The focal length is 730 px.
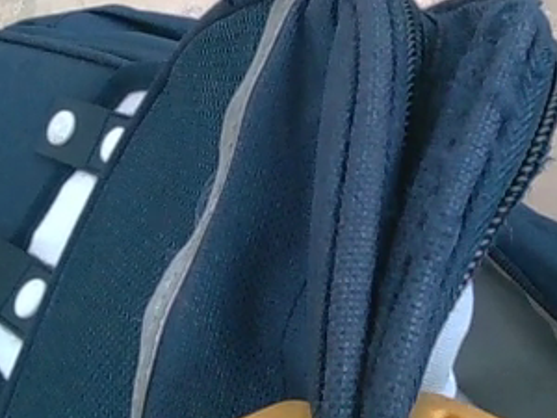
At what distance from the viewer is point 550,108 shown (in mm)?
90

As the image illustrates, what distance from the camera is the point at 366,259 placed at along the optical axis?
0.08m

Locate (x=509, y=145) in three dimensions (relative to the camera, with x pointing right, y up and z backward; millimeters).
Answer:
(28, 8, -86)

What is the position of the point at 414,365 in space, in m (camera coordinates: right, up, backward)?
(0.015, -0.017, -0.078)

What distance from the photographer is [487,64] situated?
0.293 feet

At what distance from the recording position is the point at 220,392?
0.404ft

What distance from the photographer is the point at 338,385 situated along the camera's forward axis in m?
0.08

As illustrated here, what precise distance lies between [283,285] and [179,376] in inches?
0.90

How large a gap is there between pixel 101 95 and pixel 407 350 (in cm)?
29.6

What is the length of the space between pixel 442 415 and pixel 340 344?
0.049 feet

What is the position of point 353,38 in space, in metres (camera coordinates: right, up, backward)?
(0.010, 0.023, -0.096)

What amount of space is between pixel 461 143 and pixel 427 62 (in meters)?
0.02

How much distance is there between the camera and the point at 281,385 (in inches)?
4.76

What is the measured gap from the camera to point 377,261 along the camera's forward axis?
3.34 inches

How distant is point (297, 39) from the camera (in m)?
0.13

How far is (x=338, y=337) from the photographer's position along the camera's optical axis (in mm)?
80
